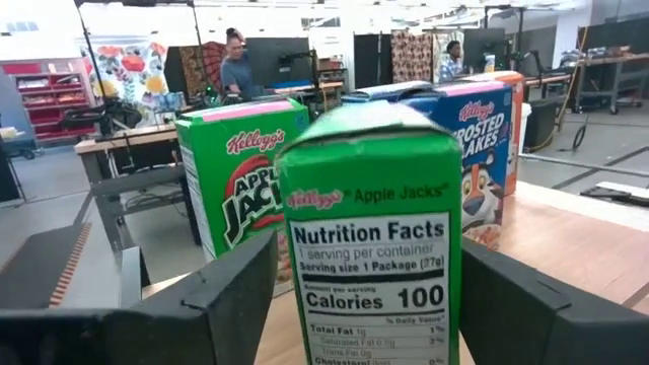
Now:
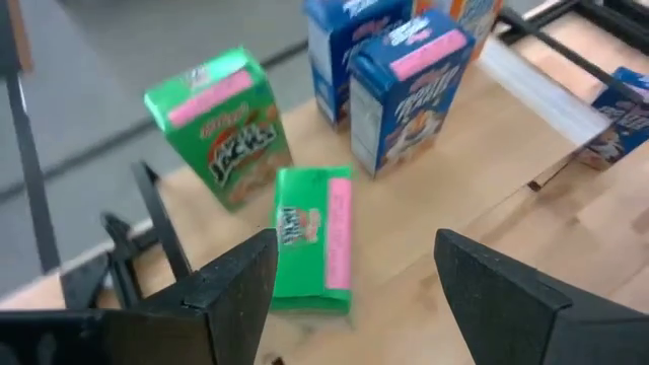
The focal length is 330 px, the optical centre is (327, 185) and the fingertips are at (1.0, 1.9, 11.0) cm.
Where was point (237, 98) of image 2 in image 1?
[276, 119]
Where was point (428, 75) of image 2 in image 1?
[475, 105]
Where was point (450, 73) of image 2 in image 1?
[497, 120]
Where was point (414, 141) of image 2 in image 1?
[474, 219]
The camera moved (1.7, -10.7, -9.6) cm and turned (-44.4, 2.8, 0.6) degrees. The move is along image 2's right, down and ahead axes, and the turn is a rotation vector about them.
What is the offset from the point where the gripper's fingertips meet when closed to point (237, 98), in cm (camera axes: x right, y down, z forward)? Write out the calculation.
Same point in image 1: (276, 119)
Lens distortion: small
Corrected for the turn = (276, 119) rotated by (44.4, -2.8, -0.6) degrees = (210, -302)
Disparity in y = -302 - 98 = -400 px
Pixels from centre = -302 - 185 = -487 px
Depth = (focal length * move down - pixels from centre * move ahead) / disparity = (330 * (-10.7) - (-487) * (-9.6)) / (-400) = (-3531 - 4675.2) / (-400) = -8206.2 / (-400) = 20.5 cm
Right of the camera = (x - centre x) * depth / focal length = (237 - 327) * 20.5 / 330 = -5.6 cm
Down from the camera = (y - centre y) * depth / focal length = (98 - 185) * 20.5 / 330 = -5.4 cm
Offset = (right, down, depth) - fingertips = (-5.6, -5.4, 20.5) - (1.0, 1.9, 11.0) = (-6.6, -7.3, 9.5) cm
Between the fingers? no
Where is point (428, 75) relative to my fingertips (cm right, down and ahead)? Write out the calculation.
Same point in image 1: (475, 105)
Lens distortion: small
Corrected for the turn = (475, 105) rotated by (44.4, -2.8, -0.6) degrees = (563, -335)
Disparity in y = -335 - 75 = -410 px
Pixels from centre = -335 - 185 = -520 px
Depth = (focal length * move down - pixels from centre * move ahead) / disparity = (330 * (-10.7) - (-520) * (-9.6)) / (-410) = (-3531 - 4992) / (-410) = -8523 / (-410) = 20.8 cm
Right of the camera = (x - centre x) * depth / focal length = (428 - 327) * 20.8 / 330 = 6.4 cm
Down from the camera = (y - centre y) * depth / focal length = (75 - 185) * 20.8 / 330 = -6.9 cm
Offset = (right, down, depth) - fingertips = (6.4, -6.9, 20.8) - (1.0, 1.9, 11.0) = (5.4, -8.8, 9.8) cm
Between the fingers? no
